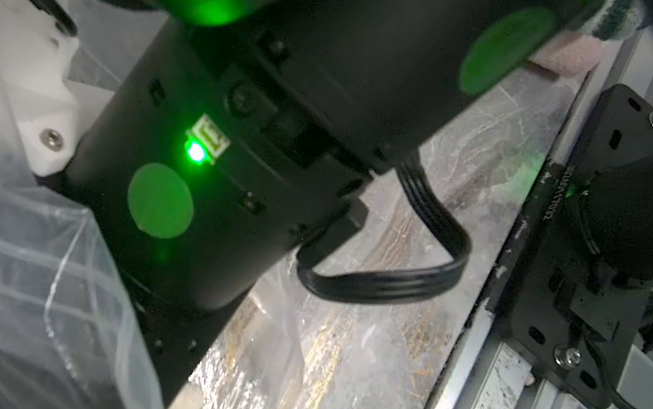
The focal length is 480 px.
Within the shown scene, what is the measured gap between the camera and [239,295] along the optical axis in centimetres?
12.8

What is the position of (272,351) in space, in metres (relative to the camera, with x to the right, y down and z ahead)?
(-0.029, 0.069, 0.243)

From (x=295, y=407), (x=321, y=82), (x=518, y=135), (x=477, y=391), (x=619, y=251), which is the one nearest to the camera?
(x=321, y=82)

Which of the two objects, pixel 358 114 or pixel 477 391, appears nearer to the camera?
pixel 358 114

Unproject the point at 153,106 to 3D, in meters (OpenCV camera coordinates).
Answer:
(-0.038, -0.021, 0.100)

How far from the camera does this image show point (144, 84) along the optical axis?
10.2 cm

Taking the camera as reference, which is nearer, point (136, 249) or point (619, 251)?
point (136, 249)

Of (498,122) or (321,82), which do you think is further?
(498,122)

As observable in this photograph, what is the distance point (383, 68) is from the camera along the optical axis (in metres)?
0.090

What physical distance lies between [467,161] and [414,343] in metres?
0.115

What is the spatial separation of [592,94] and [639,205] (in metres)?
0.114

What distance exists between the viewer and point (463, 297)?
0.307 m

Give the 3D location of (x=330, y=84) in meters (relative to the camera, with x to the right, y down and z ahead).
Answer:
(0.000, -0.020, 0.091)

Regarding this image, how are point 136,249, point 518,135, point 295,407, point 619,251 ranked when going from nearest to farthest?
point 136,249, point 295,407, point 619,251, point 518,135

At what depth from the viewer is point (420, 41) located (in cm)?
8.9

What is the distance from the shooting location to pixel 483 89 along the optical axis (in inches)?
3.97

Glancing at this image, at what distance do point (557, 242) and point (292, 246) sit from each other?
0.844ft

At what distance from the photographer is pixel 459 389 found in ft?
0.946

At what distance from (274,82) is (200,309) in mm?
59

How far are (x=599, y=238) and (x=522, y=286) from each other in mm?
53

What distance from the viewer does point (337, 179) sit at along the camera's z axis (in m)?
0.104

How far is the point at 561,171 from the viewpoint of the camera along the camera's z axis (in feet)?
1.199

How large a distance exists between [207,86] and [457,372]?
0.789ft
